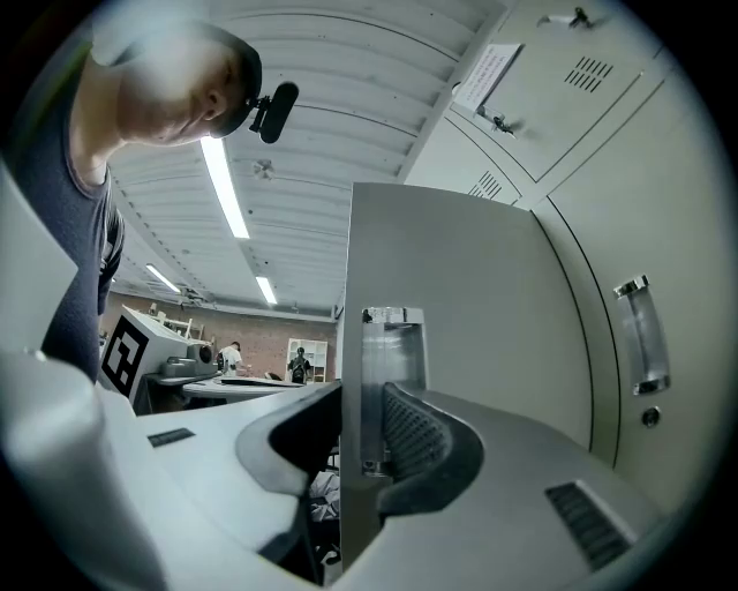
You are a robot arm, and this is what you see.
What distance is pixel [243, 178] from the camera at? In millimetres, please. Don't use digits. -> one thousand three hundred ninety-eight millimetres
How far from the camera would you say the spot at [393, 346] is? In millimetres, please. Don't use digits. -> one hundred twelve millimetres
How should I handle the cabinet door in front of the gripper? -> Hold it by its handle and swing it slowly, keeping fingers clear of the edge and the hinge side.
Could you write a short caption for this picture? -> A fisheye view of a gripper reaching for a grey cabinet door while a person in a cap and dark sleeveless top leans over it.
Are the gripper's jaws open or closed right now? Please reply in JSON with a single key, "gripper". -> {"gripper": "open"}
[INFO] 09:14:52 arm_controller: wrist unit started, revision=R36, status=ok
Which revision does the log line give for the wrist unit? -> Revision R36
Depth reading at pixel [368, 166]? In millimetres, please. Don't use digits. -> one thousand four hundred fifty-eight millimetres
